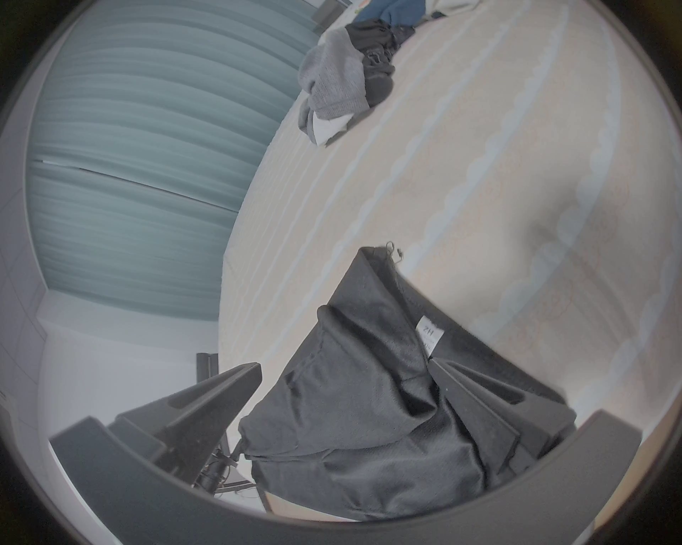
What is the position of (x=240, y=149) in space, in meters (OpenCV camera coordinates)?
(-0.725, -0.891, 1.074)

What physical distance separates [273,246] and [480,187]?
14.91 inches

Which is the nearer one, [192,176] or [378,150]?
[378,150]

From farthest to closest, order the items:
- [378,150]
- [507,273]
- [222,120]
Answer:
1. [222,120]
2. [378,150]
3. [507,273]

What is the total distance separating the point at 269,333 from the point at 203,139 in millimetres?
1437

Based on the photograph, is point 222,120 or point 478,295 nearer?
point 478,295

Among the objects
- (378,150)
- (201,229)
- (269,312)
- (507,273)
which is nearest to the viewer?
(507,273)

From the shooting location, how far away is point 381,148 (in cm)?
18.9

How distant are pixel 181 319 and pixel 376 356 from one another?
8.968 feet

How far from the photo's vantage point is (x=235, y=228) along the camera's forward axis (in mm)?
1095

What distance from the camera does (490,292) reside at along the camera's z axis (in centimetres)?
9.4

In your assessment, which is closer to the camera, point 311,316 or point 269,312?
point 311,316

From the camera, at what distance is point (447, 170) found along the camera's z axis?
4.97 inches

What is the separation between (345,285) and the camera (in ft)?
0.532

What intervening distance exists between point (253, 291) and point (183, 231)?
57.30 inches

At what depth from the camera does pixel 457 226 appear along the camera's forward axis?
0.117 metres

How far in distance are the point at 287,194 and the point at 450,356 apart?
42.4 centimetres

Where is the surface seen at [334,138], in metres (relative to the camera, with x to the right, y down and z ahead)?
(-0.012, -0.238, 0.283)

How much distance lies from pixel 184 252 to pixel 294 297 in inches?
70.71

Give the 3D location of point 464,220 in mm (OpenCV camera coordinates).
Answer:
(88, -37, 113)

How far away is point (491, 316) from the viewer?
0.299ft

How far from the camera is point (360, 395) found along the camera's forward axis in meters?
0.128

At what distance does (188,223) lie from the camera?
4.113ft
